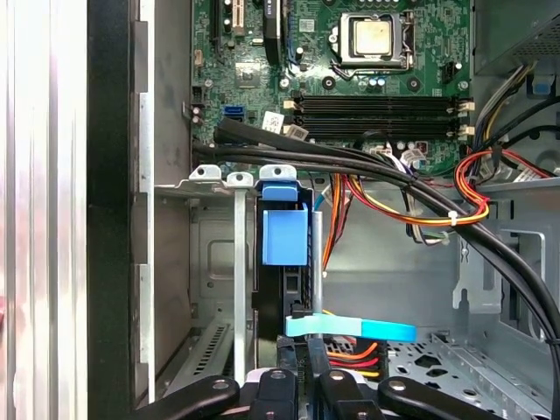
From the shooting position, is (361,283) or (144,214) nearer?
(144,214)

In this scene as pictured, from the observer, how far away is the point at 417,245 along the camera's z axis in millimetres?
323

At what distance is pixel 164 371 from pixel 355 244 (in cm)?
19.0

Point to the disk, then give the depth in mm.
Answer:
(282, 292), 167 mm

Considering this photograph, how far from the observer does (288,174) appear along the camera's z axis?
0.162 metres

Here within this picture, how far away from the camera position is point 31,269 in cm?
32.3

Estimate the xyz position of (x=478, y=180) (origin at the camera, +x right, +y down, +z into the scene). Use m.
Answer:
(0.172, -0.029, 0.298)

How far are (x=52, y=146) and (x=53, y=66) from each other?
75mm

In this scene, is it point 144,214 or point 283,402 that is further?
point 144,214

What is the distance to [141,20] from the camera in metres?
0.152

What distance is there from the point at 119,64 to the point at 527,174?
28.5 centimetres

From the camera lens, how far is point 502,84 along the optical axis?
0.973 feet

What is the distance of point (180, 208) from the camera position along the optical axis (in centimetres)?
28.7

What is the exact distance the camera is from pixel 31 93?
0.322m

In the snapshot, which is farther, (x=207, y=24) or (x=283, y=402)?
(x=207, y=24)

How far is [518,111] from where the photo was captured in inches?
12.20

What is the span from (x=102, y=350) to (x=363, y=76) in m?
0.282

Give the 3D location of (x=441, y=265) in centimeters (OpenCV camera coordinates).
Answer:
(15.1, 4.8, 32.2)
